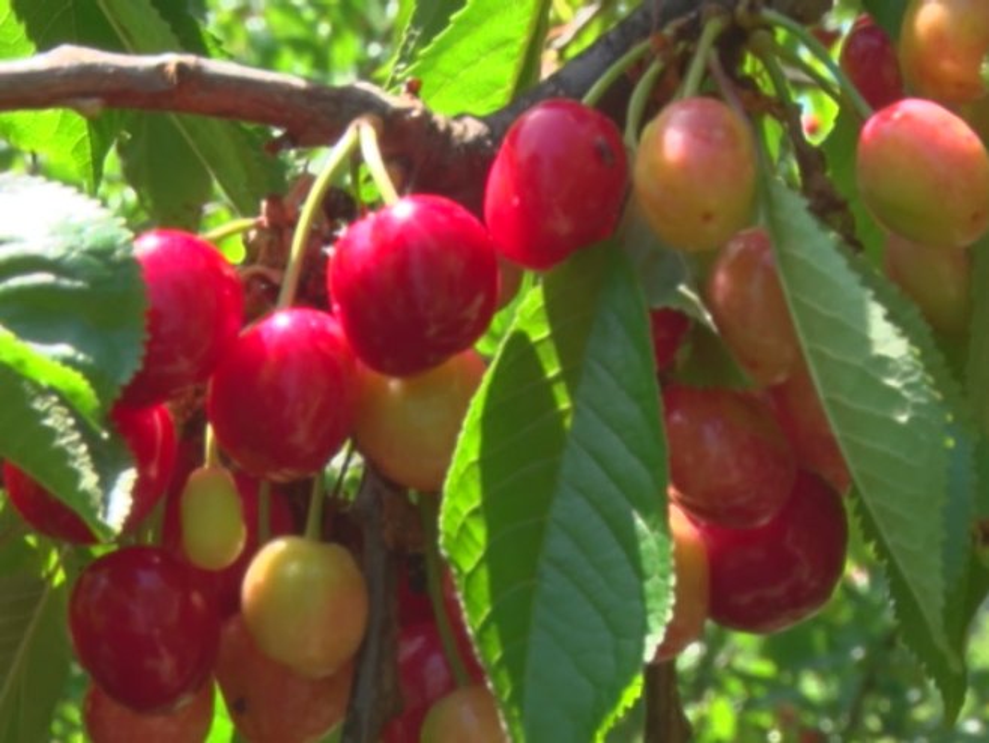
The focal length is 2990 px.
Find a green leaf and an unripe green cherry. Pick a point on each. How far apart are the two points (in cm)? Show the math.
Green leaf: pixel (875, 424), depth ~ 36.7 cm
Unripe green cherry: pixel (212, 518), depth ~ 39.3 cm
Gap in the image plane ~ 8.5 cm
Depth gap = 39.3 - 36.7 = 2.6 cm
Distance = sqrt(gap in the image plane**2 + depth gap**2) = sqrt(8.5**2 + 2.6**2) = 8.9 cm
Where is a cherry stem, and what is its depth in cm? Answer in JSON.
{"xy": [438, 588], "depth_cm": 42.0}
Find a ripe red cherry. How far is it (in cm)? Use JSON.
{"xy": [414, 283], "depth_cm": 37.5}
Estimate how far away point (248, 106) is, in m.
0.388
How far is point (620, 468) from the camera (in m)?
0.376
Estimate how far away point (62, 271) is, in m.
0.360
